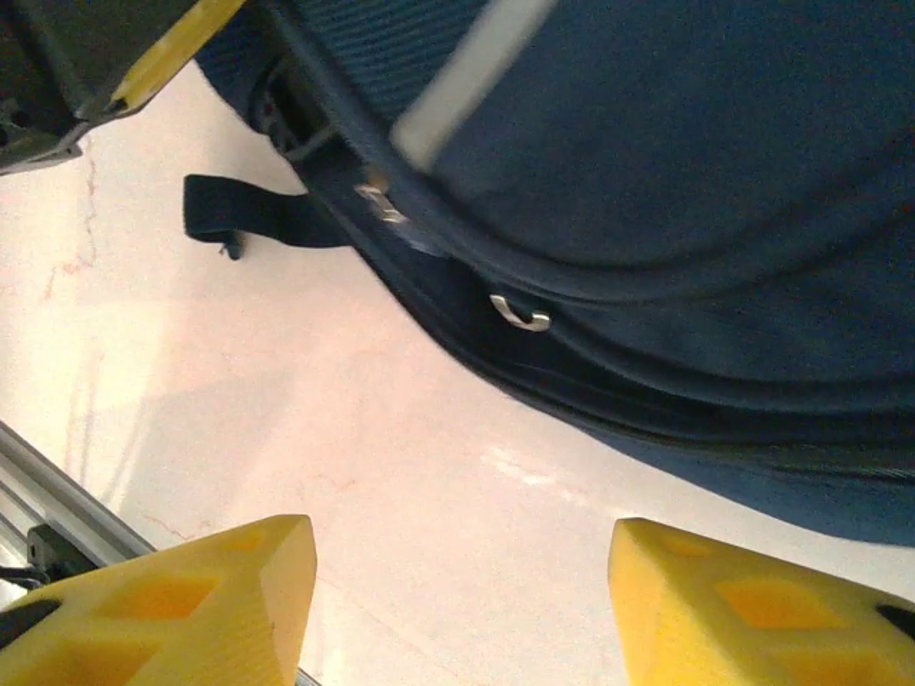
How far ahead of the fingertips is the black strap located at column 242, row 215, measured along the gripper's pointing direction?
Answer:
I'd say 15.5 centimetres.
From the wrist cam's point of view, where is the black strap located at column 242, row 215 relative to the gripper's aim, horizontally and vertically?
Answer:
8.9 centimetres left and 1.7 centimetres up should do it.
